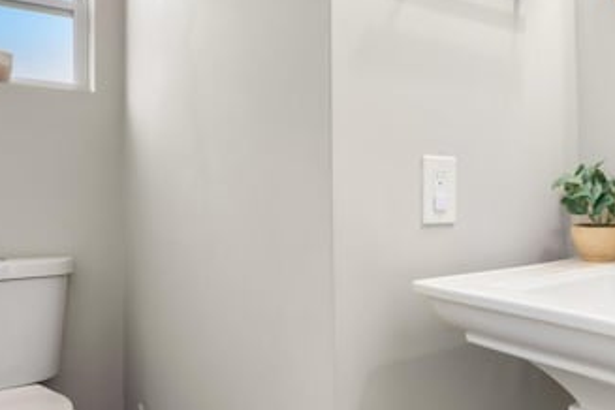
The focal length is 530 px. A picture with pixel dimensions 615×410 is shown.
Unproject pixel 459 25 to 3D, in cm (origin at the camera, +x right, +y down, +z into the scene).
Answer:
(31, -36, 102)

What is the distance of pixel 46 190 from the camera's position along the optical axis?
2131mm

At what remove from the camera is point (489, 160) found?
1.06 m

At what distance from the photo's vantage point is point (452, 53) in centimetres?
101

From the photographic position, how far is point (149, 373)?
190cm

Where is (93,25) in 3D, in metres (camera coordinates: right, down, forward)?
(-0.78, -0.68, 2.22)

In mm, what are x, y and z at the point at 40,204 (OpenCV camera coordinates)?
(-923, -2, 2124)

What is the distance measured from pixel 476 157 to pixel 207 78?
0.74 m

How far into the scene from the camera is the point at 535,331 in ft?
2.21

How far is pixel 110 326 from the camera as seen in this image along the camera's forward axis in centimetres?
223

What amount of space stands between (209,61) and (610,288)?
108 cm

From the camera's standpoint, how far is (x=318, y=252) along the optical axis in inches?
36.9

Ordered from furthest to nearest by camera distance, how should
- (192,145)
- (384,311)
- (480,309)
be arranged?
(192,145), (384,311), (480,309)

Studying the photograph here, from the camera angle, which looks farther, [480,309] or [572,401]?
[572,401]

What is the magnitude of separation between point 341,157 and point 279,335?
15.7 inches

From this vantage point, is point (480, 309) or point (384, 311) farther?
point (384, 311)

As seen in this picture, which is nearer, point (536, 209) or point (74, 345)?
point (536, 209)

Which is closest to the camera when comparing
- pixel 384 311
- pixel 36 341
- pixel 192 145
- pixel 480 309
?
pixel 480 309

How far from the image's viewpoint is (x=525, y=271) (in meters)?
0.97

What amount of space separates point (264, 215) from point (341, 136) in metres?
0.31

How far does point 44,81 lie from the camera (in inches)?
87.0

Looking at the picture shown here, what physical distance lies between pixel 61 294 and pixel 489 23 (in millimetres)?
1680

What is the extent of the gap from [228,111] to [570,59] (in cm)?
83
